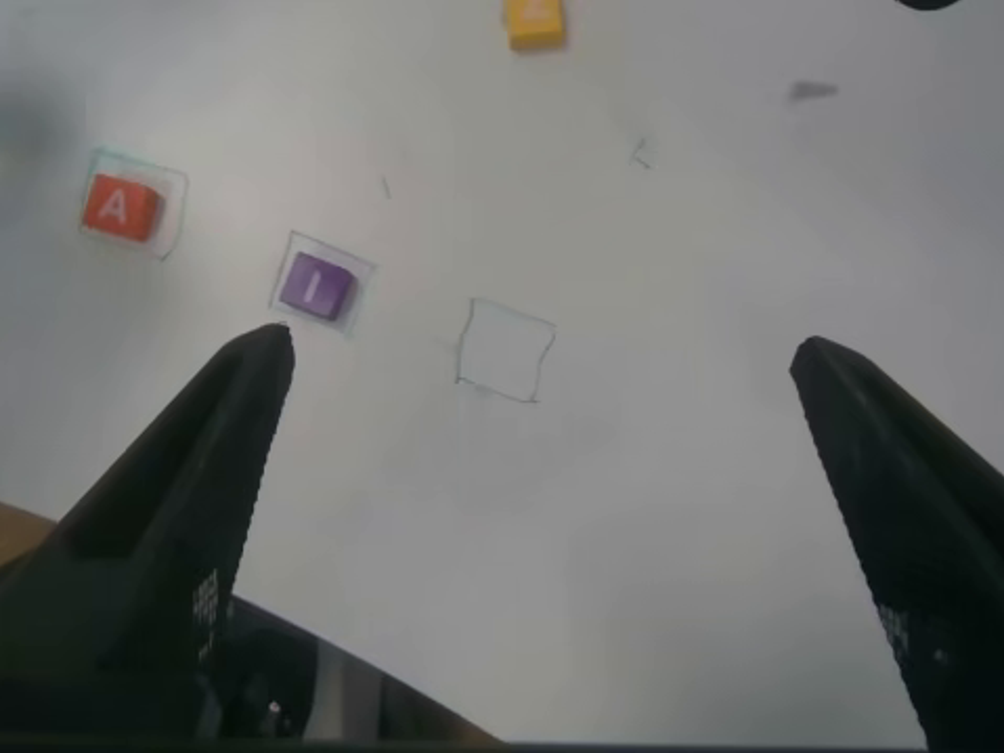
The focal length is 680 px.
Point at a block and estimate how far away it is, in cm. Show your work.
Position in the image: (124, 200)
Opposite edges: (89, 198), (156, 217)
Apparent size = √((156 - 89)² + (217 - 198)²) = 70 px
Physical size ≈ 3.6 cm
Distance from the camera = focal length × physical size / apparent size = 680 × 3.6 / 70 = 35.0 cm
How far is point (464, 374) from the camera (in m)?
0.39
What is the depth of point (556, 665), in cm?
38.7
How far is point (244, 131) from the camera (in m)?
0.39
